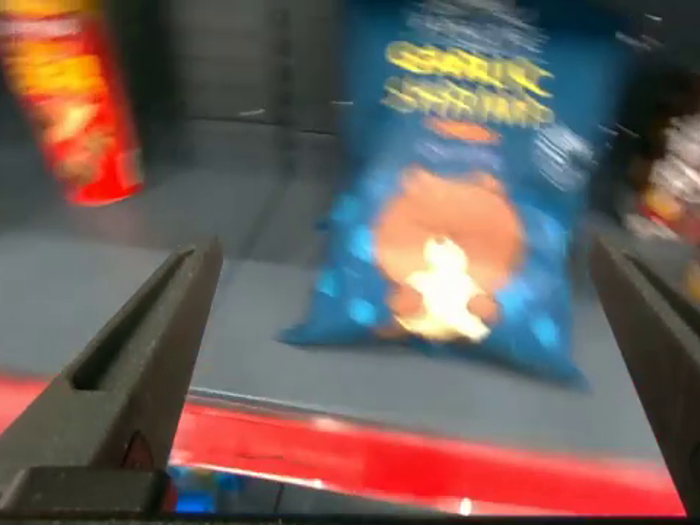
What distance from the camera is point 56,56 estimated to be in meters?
0.382

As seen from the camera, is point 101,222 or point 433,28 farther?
point 101,222

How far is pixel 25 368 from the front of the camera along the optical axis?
324 millimetres

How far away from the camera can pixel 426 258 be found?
0.291m

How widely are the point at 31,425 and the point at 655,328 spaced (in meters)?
0.107

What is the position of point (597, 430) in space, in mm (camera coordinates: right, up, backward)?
(156, -106, -291)

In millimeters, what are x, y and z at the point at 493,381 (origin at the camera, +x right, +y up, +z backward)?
(98, -81, -319)

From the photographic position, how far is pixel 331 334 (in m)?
0.317

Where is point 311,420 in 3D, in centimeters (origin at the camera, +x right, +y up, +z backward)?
(-2.4, -9.8, -29.8)

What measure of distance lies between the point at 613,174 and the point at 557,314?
26.0 cm

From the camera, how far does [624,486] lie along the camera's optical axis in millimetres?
269

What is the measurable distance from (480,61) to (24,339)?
367mm

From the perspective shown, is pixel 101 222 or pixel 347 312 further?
pixel 101 222

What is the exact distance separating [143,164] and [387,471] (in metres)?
0.399

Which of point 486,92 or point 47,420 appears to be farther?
point 486,92

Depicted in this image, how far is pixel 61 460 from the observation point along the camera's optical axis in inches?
2.52

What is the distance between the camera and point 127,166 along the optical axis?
1.536 feet

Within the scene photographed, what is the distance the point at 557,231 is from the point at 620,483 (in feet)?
0.502

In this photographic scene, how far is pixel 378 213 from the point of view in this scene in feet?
0.977

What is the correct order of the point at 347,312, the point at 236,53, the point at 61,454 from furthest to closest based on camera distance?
the point at 236,53
the point at 347,312
the point at 61,454

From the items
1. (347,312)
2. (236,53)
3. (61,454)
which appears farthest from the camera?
(236,53)

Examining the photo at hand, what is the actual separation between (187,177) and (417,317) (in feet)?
1.062

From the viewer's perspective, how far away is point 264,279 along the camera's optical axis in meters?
0.400
